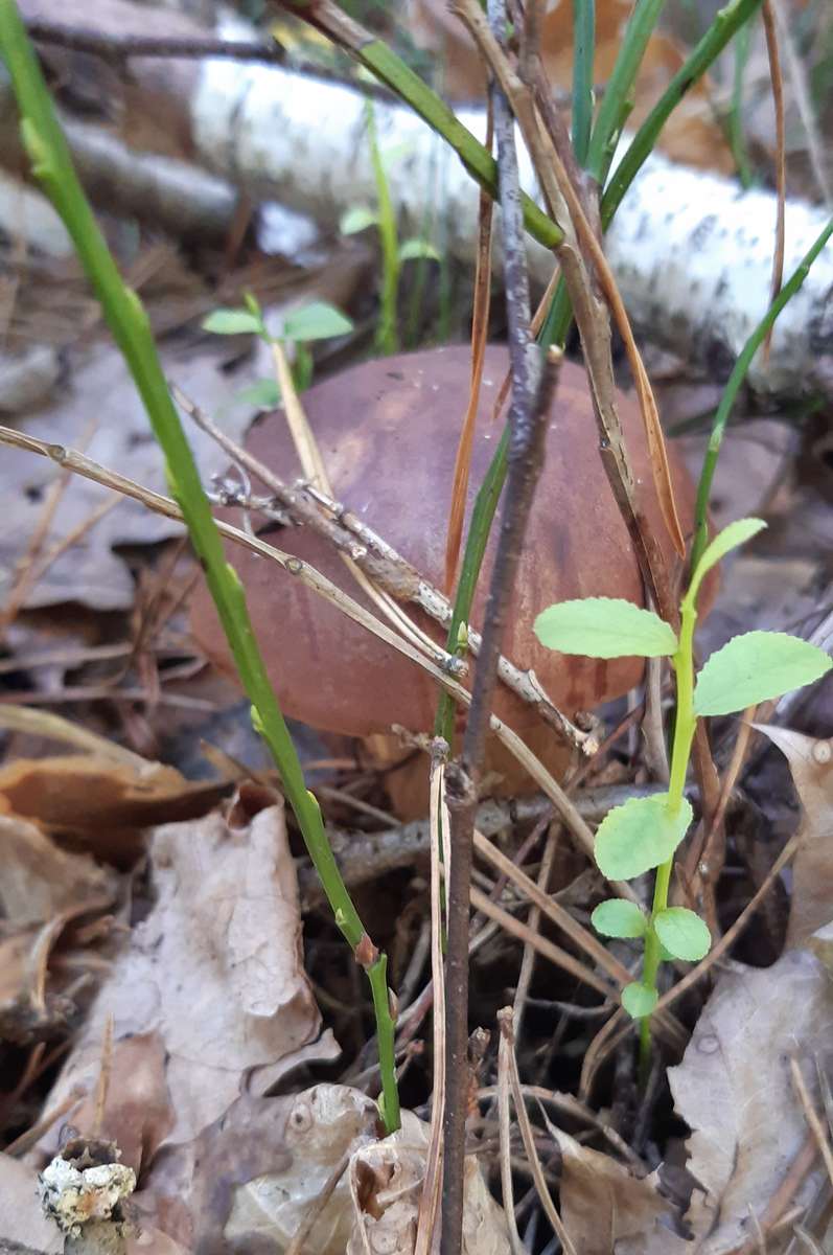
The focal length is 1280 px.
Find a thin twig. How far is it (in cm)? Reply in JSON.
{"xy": [493, 633], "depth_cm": 14.4}
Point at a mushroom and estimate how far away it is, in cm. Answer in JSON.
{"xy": [411, 512], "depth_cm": 22.0}
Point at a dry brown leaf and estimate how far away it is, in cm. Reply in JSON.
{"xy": [211, 972], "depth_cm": 22.9}
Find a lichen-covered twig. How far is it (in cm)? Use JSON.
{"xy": [380, 567], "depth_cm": 20.9}
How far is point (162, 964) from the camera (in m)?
0.237
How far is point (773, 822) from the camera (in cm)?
22.9
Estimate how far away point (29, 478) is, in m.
0.373
